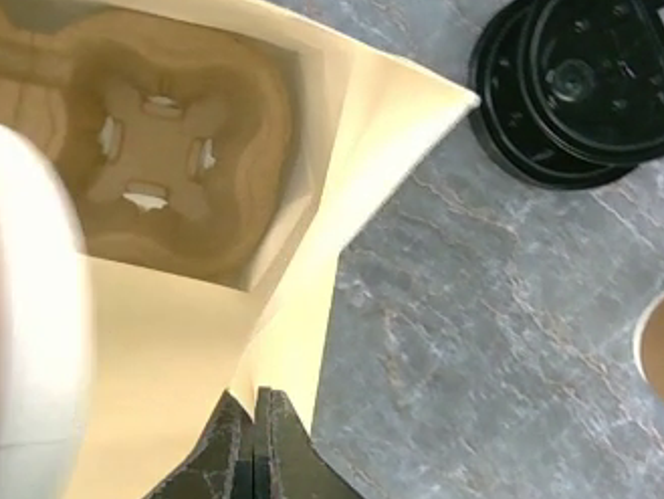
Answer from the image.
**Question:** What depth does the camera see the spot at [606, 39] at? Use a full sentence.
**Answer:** In camera coordinates, the spot at [606, 39] has a depth of 352 millimetres.

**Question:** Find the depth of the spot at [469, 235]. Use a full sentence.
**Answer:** The range from the camera to the spot at [469, 235] is 387 millimetres.

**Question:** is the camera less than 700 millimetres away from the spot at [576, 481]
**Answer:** yes

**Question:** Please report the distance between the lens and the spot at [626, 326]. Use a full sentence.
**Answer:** The spot at [626, 326] has a depth from the camera of 400 millimetres.

